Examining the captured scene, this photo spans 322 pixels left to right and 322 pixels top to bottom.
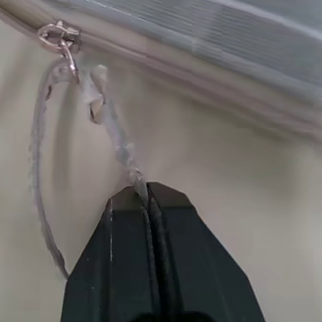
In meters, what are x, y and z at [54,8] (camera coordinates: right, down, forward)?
(-0.026, -0.037, 0.090)

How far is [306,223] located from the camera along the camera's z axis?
0.10 m

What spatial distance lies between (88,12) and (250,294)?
72mm

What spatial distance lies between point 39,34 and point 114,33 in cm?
2.0

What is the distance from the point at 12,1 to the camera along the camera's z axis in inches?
3.66

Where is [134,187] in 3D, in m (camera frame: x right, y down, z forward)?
(-0.007, 0.007, 0.092)

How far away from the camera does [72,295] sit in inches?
2.38

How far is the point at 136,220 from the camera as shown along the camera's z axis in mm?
72

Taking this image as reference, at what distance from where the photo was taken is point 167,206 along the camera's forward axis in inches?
3.01

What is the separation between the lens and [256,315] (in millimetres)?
61

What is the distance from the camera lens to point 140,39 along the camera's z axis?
0.09 meters

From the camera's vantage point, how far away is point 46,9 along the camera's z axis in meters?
0.09
